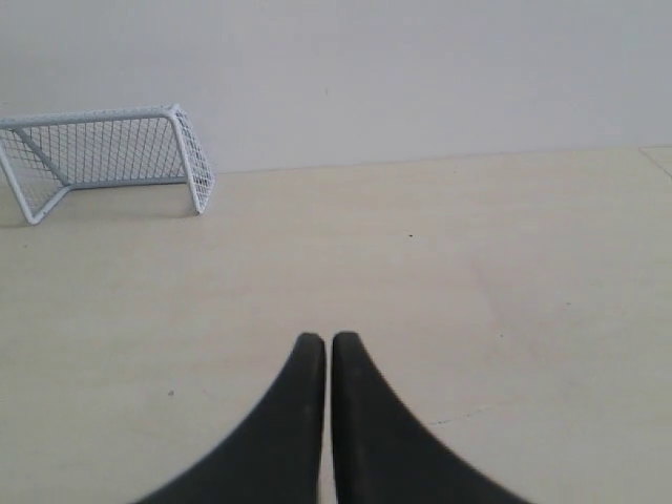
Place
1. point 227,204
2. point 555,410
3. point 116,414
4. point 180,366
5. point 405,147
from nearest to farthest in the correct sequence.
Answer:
point 555,410
point 116,414
point 180,366
point 227,204
point 405,147

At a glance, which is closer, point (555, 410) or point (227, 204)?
point (555, 410)

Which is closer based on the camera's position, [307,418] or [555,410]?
[307,418]

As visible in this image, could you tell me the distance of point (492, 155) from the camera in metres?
0.667

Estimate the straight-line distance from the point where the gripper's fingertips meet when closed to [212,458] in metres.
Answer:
0.054

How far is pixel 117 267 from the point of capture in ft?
1.711

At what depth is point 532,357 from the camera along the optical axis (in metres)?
0.383

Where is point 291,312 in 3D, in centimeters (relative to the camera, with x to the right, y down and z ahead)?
(-3.7, 7.1, 44.4)

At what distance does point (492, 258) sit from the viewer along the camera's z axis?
1.592ft

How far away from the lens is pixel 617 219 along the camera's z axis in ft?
1.721

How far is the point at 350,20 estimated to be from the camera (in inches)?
22.48

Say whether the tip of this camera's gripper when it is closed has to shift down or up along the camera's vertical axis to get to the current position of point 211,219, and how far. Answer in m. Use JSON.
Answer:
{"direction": "up", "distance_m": 0.043}

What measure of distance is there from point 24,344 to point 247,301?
18.6 cm

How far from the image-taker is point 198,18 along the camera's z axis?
571mm

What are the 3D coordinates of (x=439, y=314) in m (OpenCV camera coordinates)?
(0.087, 0.070, 0.429)

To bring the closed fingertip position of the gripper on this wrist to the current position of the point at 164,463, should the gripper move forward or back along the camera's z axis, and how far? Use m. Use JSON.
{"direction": "forward", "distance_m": 0.214}

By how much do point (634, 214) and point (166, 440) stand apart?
0.480 meters

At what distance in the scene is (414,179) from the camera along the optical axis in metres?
0.630

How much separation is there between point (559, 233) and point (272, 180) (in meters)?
0.341

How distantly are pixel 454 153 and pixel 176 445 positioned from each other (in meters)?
0.475

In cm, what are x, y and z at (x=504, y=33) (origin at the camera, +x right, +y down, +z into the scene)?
(18.8, -21.8, 57.7)

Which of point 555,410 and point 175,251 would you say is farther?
point 175,251

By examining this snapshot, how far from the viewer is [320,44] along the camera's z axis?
1.921 ft

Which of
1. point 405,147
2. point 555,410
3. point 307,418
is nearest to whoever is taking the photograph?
point 307,418

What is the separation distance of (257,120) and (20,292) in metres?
0.316

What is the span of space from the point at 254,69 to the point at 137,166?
0.199 m

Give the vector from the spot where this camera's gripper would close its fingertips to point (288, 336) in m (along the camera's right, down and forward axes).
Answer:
(-0.037, 0.055, 0.300)
